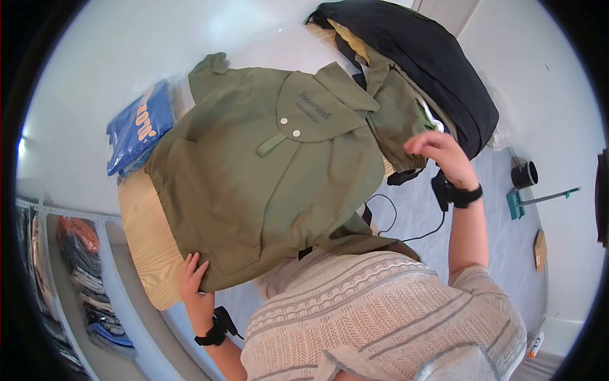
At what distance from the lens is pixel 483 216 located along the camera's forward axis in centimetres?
25.6

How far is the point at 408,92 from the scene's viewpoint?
35.8cm

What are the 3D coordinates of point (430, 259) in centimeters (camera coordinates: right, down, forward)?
(74.7, 39.4, 105.4)

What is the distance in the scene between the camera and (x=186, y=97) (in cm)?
40.4

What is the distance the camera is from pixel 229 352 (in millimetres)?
258

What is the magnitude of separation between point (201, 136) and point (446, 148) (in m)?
0.487

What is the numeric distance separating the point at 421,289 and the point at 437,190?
21.6 centimetres

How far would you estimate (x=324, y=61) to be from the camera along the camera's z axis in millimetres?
421

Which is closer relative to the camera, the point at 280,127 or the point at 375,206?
the point at 280,127

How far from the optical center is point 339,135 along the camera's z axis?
0.363 metres

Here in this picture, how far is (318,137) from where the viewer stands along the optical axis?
372 mm

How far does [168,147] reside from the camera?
14.21 inches

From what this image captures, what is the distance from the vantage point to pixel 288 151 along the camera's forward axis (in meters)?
0.376

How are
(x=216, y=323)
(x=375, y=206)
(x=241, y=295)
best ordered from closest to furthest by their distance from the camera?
(x=216, y=323), (x=241, y=295), (x=375, y=206)

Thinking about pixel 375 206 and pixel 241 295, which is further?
pixel 375 206

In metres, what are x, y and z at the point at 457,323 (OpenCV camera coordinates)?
(0.140, 0.123, 0.122)

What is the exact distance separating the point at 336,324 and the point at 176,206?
15.17 inches

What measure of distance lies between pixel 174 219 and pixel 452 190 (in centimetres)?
56.4

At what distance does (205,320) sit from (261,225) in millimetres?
224

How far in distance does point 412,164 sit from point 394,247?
0.172m

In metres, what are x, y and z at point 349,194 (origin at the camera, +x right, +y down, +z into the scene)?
(0.059, -0.006, 0.329)

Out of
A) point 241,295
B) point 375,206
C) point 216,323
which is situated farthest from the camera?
point 375,206
